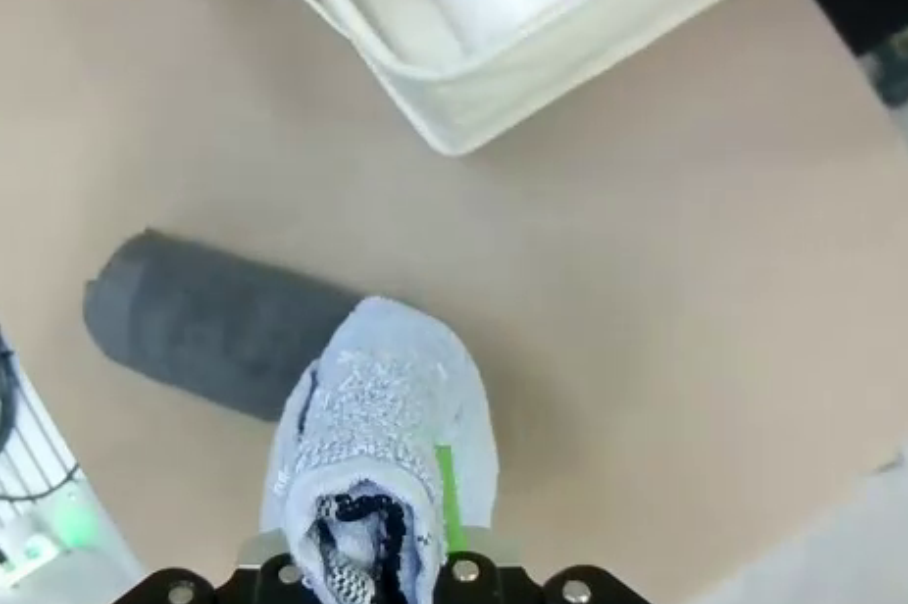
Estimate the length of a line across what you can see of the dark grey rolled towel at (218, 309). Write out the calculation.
Actual span ~ 8.1 cm
Endpoints: (190, 390), (237, 255)
Apparent span = sqrt((237 - 190)**2 + (390 - 255)**2) = 143 px
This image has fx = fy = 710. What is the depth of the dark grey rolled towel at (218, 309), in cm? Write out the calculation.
Distance = focal length * actual span / apparent span = 710 * 8.1 / 143 = 40.2 cm
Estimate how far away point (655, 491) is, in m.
0.407
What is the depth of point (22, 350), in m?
0.484
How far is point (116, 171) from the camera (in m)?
0.463
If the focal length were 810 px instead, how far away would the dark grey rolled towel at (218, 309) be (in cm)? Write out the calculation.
Distance = focal length * actual span / apparent span = 810 * 8.1 / 143 = 45.9 cm
